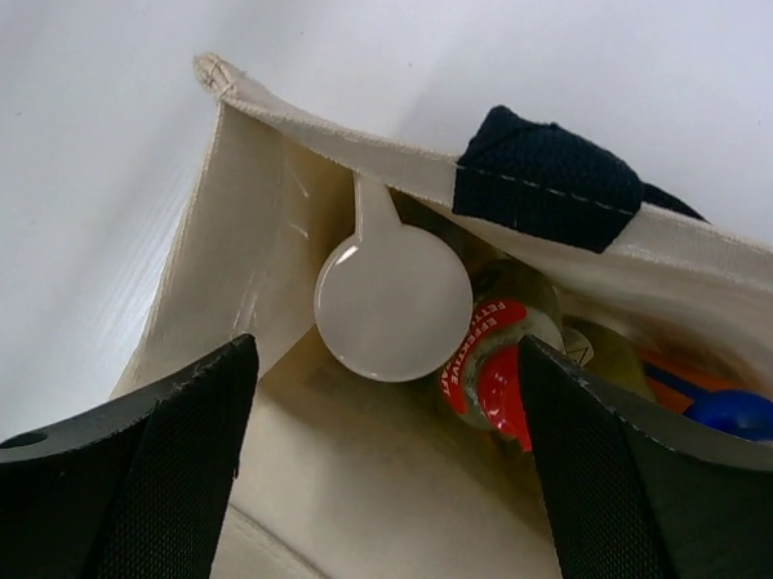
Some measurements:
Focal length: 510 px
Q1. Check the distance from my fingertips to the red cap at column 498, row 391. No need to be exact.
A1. 2 inches.

